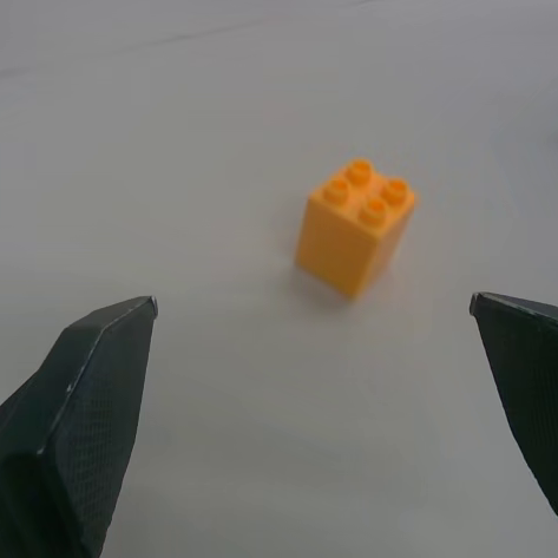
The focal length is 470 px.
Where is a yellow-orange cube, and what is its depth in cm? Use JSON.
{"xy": [359, 215], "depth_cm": 15.9}
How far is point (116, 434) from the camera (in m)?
0.074
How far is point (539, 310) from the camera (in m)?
0.078
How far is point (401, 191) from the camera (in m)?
0.164
